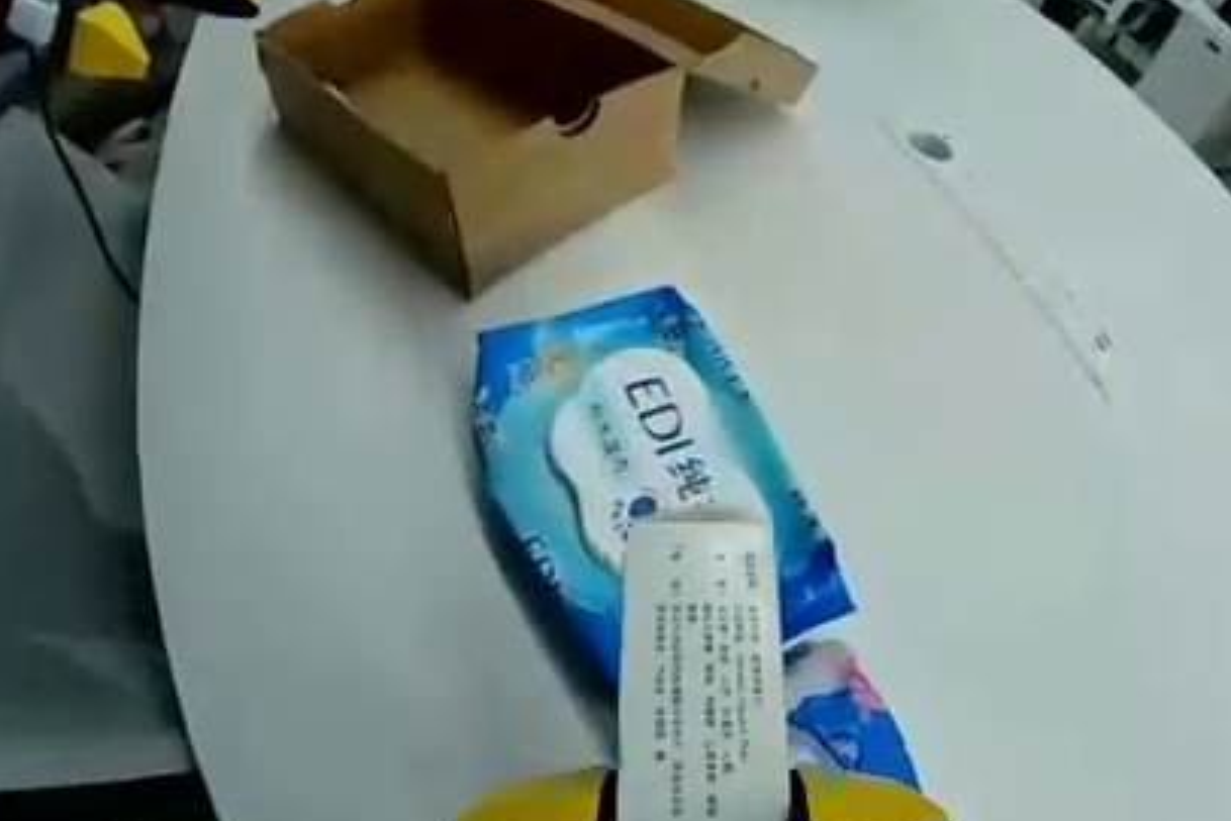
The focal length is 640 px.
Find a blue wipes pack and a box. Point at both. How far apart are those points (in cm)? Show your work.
Blue wipes pack: at (617, 413), depth ≈ 26.1 cm
Box: at (495, 80), depth ≈ 40.0 cm
Difference across the image ≈ 31.0 cm
Depth difference = 40.0 - 26.1 = 13.9 cm
Distance = √(difference across the image² + depth difference²) = √(31.0² + 13.9²) = 34.0 cm
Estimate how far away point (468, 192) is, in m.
0.256
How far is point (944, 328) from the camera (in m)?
0.366
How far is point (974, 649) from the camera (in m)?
0.289
